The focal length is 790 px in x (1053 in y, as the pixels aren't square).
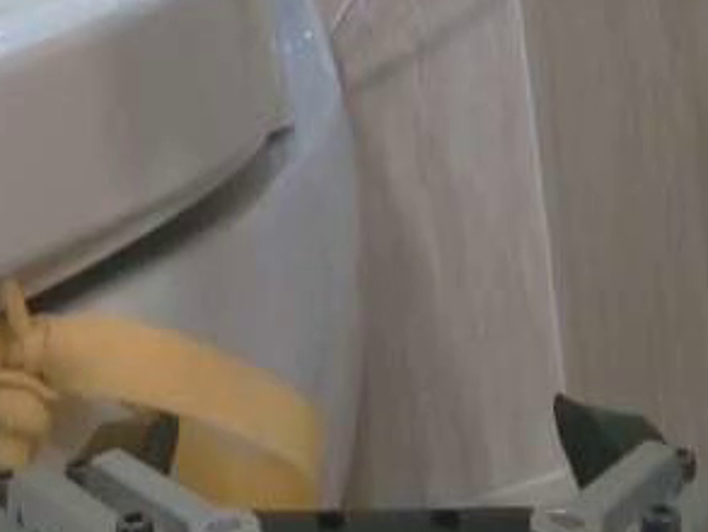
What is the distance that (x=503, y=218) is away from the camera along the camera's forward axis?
0.856 m

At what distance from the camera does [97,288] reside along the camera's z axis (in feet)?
0.859

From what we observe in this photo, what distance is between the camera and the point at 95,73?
235 mm

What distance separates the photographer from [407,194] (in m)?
0.860

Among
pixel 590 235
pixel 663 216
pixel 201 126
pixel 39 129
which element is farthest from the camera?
pixel 590 235

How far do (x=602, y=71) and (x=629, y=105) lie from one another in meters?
0.049

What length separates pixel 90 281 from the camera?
26.2 centimetres

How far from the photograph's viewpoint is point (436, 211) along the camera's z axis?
0.860m

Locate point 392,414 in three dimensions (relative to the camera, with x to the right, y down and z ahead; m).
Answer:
(0.041, 0.121, 0.880)

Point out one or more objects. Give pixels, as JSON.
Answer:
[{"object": "yellow strap", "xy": [131, 380]}]

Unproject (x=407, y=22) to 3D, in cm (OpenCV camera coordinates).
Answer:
(5.6, -20.1, 84.6)

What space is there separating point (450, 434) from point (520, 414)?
0.078 metres

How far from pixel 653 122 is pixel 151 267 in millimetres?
450

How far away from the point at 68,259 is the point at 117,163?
2.7 centimetres

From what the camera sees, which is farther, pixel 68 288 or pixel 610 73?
pixel 610 73

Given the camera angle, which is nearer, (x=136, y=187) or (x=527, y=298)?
(x=136, y=187)

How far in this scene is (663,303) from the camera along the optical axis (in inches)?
24.98

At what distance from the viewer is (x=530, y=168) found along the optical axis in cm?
85.6
